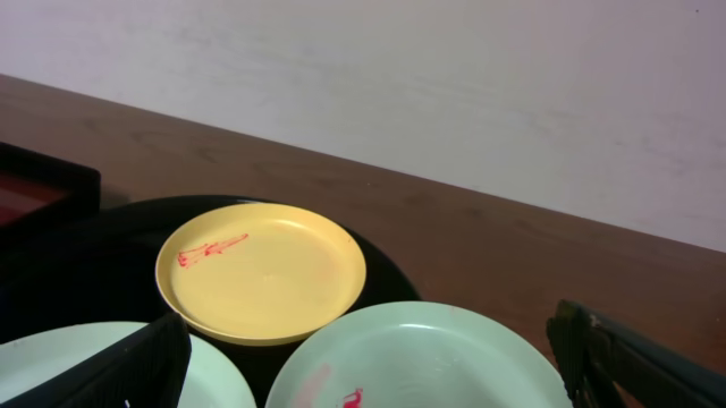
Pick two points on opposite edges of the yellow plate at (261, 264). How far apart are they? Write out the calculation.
Physical span ≈ 18.1 cm
Edges: (157, 274), (364, 274)
Span in pixels = 364 - 157 = 207 px
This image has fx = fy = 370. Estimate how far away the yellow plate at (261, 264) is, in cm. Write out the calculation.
Distance = focal length × physical span / span in pixels = 370 × 18.1 / 207 = 32.4 cm
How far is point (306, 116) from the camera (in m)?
0.606
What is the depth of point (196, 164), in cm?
51.3
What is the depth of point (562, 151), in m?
0.551
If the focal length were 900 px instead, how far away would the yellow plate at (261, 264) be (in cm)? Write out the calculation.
Distance = focal length × physical span / span in pixels = 900 × 18.1 / 207 = 78.7 cm
